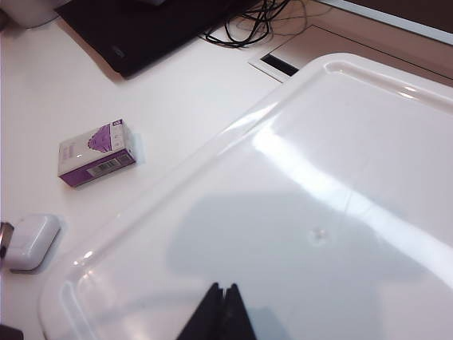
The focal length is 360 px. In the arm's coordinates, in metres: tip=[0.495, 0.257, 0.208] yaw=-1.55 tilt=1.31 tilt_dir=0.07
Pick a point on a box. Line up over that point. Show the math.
Box: at (94, 154)
Going straight down, the gripper lands: below the picture
Offset right in the picture ~ -0.204 m
Offset up in the picture ~ 0.226 m
Picture right, in the arm's axes = (cos(yaw), sin(yaw)) = (cos(-1.55), sin(-1.55)) = (0.021, -1.000)
Picture up, in the arm's axes = (-sin(yaw), cos(yaw)) = (1.000, 0.021)
Move = offset right * picture right + offset up * picture up = -0.204 * (0.021, -1.000) + 0.226 * (1.000, 0.021) = (0.222, 0.209) m
Goal = tip + move = (0.495, 0.257) + (0.222, 0.209) = (0.717, 0.466) m
Distance to move = sqrt(0.222**2 + 0.209**2) = 0.305 m
Lined up before the move (within 0.02 m)? 0.305 >= 0.02, so no
